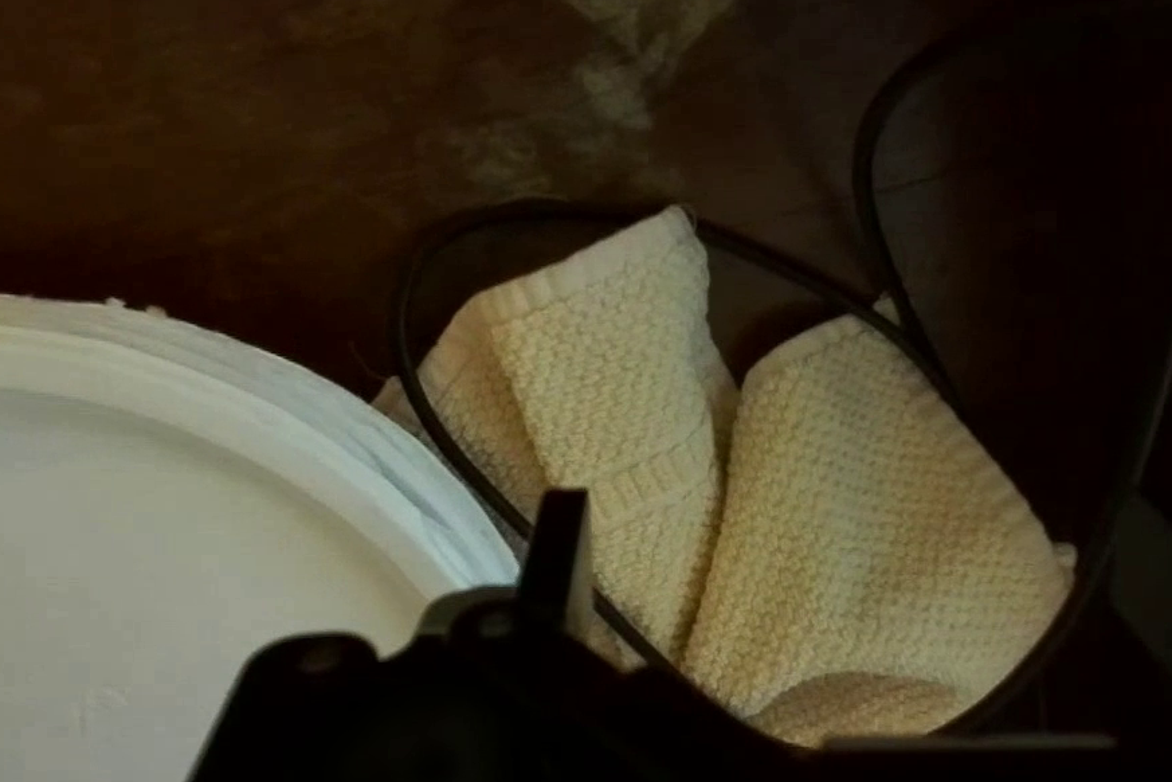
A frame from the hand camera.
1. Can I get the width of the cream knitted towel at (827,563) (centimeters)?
I'd say 11.2 cm.
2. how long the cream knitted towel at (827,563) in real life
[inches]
I make the cream knitted towel at (827,563) about 6.7 in.
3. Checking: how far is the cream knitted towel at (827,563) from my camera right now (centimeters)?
Depth: 27.8 cm.
